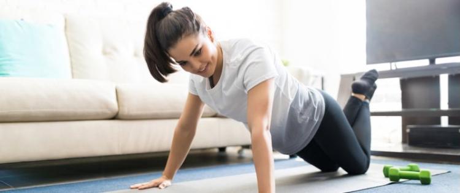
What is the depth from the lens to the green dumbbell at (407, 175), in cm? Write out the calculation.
Edges: (388, 174), (431, 177)
Physical size across the view ~ 15.1 cm
Size in the image = sqrt((431 - 388)**2 + (177 - 174)**2) = 43 px
Focal length ~ 420 px
Depth = focal length * physical size / size in the image = 420 * 15.1 / 43 = 147.5 cm
